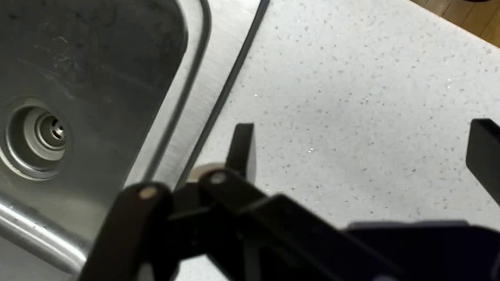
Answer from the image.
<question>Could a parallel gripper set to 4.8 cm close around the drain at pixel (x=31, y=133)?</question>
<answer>Nope</answer>
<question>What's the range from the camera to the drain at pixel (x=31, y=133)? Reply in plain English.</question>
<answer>55.3 cm or so.</answer>
